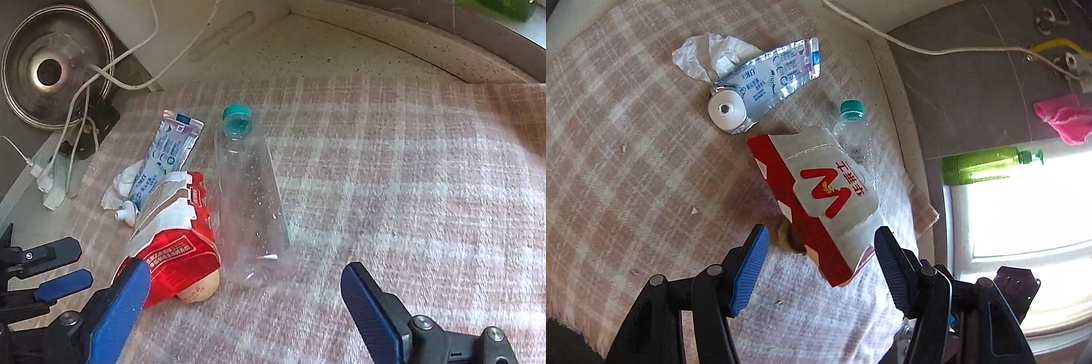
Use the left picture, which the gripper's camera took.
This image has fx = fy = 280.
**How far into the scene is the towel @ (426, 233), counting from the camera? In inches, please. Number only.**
7.0

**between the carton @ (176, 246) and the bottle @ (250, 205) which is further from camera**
bottle

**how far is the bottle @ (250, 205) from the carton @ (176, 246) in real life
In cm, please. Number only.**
11.2

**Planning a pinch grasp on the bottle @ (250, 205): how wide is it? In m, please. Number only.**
0.066

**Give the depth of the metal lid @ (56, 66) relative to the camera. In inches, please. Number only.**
19.3

